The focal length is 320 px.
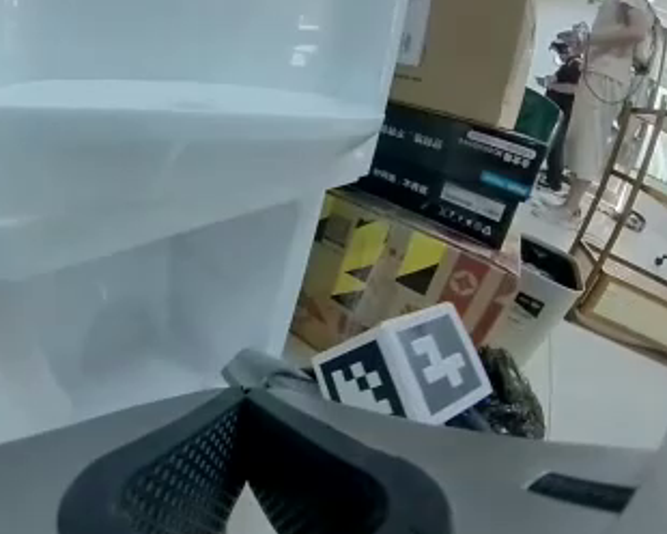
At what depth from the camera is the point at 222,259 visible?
0.36 metres

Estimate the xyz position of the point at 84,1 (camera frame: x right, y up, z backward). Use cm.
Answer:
(-8.1, 9.1, -6.7)

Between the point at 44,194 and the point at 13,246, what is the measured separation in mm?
20

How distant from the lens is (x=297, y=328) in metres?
0.64

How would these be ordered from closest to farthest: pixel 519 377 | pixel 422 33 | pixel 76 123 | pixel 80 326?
pixel 76 123, pixel 80 326, pixel 422 33, pixel 519 377

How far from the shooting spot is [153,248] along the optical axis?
1.120ft

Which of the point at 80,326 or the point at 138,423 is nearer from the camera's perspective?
the point at 138,423

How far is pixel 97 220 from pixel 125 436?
6.7cm

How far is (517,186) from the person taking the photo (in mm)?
415

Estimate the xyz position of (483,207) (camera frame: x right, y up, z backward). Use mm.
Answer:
(213, 78, -455)

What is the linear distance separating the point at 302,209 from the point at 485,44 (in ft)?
0.94

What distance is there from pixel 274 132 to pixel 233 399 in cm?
8.6

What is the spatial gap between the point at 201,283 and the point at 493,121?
40.4cm

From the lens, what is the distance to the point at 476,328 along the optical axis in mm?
459

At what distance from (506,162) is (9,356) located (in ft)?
1.71

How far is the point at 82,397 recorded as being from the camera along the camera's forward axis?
319 mm

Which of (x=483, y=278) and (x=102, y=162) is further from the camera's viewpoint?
(x=483, y=278)

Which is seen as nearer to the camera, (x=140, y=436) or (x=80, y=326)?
(x=140, y=436)

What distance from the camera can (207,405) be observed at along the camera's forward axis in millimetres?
90

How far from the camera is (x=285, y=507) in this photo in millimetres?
89

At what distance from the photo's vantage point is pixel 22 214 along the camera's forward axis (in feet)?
0.21

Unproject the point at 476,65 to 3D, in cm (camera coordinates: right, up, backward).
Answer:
(17.5, 22.1, -33.0)

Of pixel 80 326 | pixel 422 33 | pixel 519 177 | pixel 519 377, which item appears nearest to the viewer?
pixel 80 326
